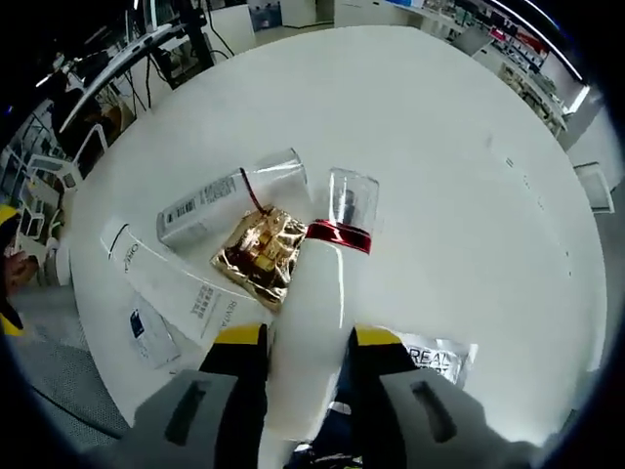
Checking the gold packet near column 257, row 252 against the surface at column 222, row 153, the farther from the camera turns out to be the surface at column 222, row 153.
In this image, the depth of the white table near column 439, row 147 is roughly 6.7 inches.
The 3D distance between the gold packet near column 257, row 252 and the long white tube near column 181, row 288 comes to 2.4 inches.
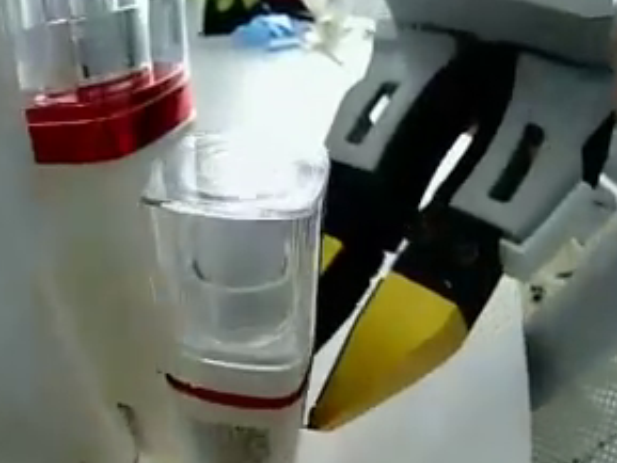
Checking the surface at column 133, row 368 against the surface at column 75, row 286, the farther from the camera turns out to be the surface at column 133, row 368.
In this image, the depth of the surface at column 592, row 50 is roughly 3.8 inches.
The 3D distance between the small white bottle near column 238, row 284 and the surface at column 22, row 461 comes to 2.3 inches.
